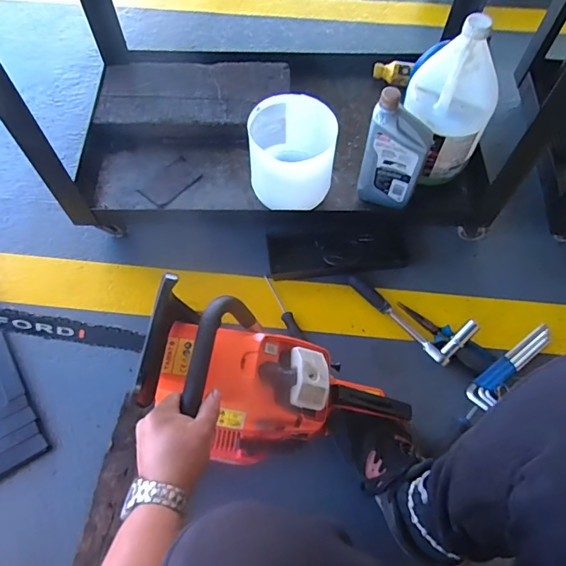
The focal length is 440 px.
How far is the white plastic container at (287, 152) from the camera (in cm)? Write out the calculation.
Edges: (293, 93), (293, 211)
Real size across the line of sight ≈ 22.0 cm
Size in the image = 211 - 93 = 118 px
Distance = focal length · real size / size in the image = 440 · 22.0 / 118 = 82.0 cm
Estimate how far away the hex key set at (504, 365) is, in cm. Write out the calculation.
Edges: (544, 324), (473, 404)
Real size across the line of sight ≈ 19.2 cm
Size in the image = √((544 - 473)² + (404 - 324)²) = 107 px
Distance = focal length · real size / size in the image = 440 · 19.2 / 107 = 79.0 cm
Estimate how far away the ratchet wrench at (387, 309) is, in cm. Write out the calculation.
Edges: (350, 275), (448, 363)
Real size across the line of sight ≈ 24.5 cm
Size in the image = √((448 - 350)² + (363 - 275)²) = 132 px
Distance = focal length · real size / size in the image = 440 · 24.5 / 132 = 81.7 cm
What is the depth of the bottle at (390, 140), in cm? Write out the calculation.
Edges: (397, 88), (370, 203)
Real size across the line of sight ≈ 21.4 cm
Size in the image = √((397 - 370)² + (203 - 88)²) = 118 px
Distance = focal length · real size / size in the image = 440 · 21.4 / 118 = 79.8 cm
